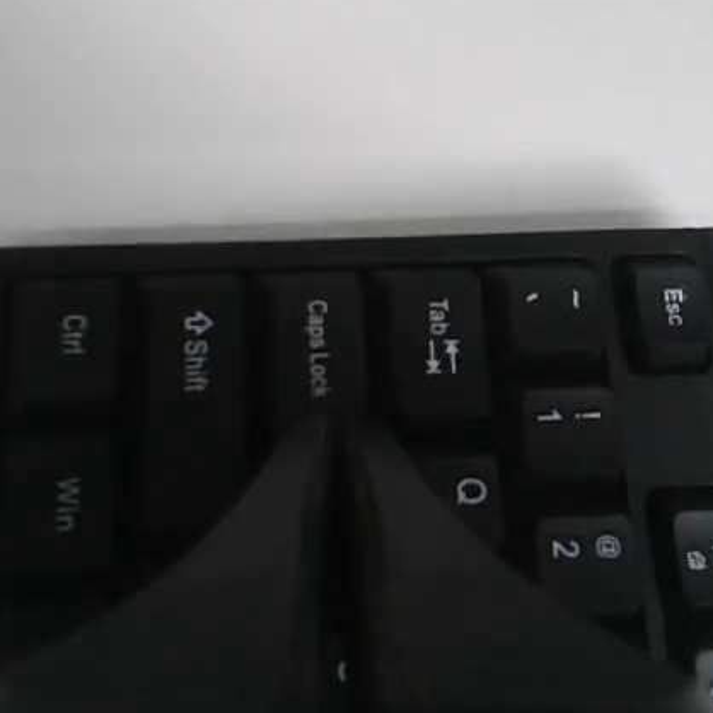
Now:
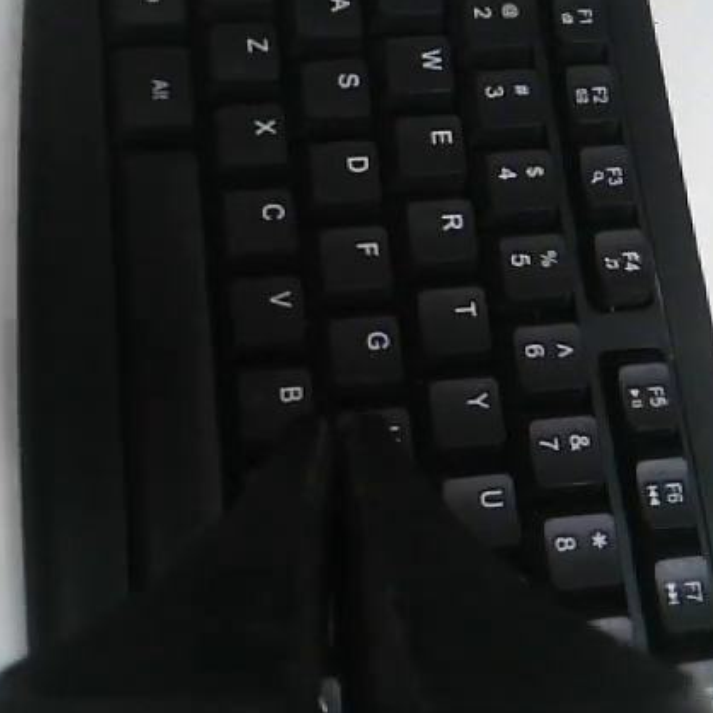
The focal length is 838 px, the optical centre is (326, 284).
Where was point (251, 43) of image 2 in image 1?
hidden
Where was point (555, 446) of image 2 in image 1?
moved
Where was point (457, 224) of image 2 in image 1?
out of view
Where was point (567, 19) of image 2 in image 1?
[693, 561]
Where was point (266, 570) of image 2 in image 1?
on the gripper
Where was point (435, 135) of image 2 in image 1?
out of view
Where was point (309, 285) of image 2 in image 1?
out of view
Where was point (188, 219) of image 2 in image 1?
out of view
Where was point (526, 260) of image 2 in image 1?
out of view
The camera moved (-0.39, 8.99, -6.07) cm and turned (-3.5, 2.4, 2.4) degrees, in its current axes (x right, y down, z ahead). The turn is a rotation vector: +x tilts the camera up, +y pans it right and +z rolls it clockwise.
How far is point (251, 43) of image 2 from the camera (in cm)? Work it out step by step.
Same point in image 1: hidden, so can't triangulate
Depth by eye ≈ 18.1 cm
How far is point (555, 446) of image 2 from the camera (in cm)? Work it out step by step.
Same point in image 1: it moved, so can't triangulate
Depth by eye ≈ 16.7 cm
